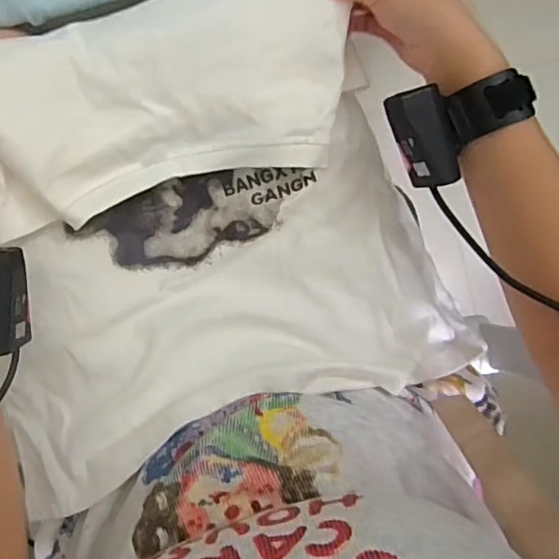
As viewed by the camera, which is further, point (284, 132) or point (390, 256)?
point (390, 256)

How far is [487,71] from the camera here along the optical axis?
1.222 ft

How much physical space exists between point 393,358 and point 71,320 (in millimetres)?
258

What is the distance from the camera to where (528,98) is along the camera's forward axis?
380 millimetres

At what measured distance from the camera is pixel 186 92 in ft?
1.307

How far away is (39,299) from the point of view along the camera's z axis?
420 mm

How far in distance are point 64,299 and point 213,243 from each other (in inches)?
5.07

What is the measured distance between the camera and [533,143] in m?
0.394

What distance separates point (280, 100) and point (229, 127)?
44 millimetres

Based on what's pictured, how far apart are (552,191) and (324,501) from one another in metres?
0.254

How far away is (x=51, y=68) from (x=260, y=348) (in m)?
0.270

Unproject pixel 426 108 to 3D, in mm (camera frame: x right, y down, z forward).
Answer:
(97, -120, 379)

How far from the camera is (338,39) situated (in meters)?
0.406

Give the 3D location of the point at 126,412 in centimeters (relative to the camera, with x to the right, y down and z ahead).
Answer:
(-12.3, 10.0, 43.0)

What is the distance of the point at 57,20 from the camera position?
0.408m

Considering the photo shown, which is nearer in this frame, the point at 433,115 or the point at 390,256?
the point at 433,115

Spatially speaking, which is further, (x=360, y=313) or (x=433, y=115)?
(x=360, y=313)

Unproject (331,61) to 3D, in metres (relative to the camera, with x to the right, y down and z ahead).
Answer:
(0.037, -0.169, 0.406)

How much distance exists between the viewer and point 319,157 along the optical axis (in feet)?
1.386

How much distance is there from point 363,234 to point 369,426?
0.144 m

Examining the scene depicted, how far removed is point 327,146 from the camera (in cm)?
42.6
